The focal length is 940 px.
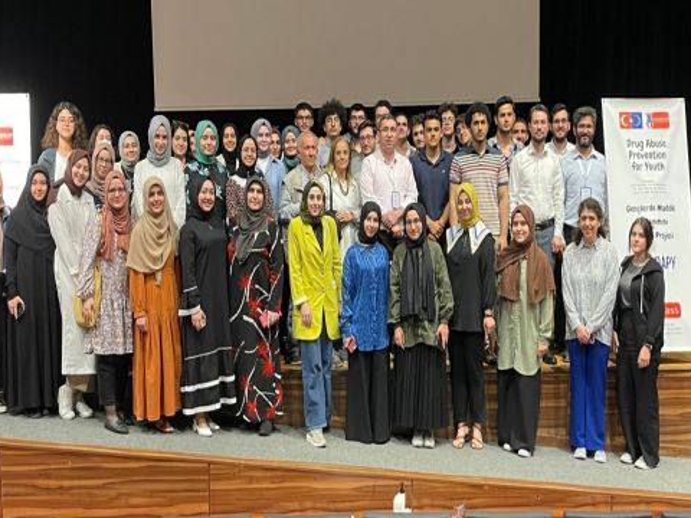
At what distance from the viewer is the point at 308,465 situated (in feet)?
15.0

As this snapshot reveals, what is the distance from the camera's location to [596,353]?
492cm

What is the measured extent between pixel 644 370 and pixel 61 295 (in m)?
3.00

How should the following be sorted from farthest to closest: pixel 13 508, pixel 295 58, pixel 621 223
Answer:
1. pixel 295 58
2. pixel 621 223
3. pixel 13 508

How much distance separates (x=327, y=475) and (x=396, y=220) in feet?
4.47

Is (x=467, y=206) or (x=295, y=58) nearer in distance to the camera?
(x=467, y=206)

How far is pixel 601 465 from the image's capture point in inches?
194

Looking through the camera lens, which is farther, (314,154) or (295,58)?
(295,58)

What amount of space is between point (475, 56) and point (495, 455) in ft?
11.9

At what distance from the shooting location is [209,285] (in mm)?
4737

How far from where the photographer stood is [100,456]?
4541 mm

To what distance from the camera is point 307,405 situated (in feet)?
16.1

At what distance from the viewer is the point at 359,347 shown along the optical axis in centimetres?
485

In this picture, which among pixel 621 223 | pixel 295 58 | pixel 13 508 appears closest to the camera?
pixel 13 508

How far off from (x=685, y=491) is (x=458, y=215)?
1751mm

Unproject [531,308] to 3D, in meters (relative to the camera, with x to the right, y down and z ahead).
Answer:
(0.96, 0.26, 4.89)

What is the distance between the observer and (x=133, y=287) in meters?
4.66

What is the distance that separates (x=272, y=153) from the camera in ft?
17.9

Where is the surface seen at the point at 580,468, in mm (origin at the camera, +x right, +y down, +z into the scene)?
(1199, 1068, 4852)

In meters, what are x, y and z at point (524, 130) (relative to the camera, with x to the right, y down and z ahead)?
(1.05, -0.75, 5.56)

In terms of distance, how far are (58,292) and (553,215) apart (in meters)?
2.68

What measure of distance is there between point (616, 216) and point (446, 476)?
189 cm

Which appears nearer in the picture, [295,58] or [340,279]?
[340,279]
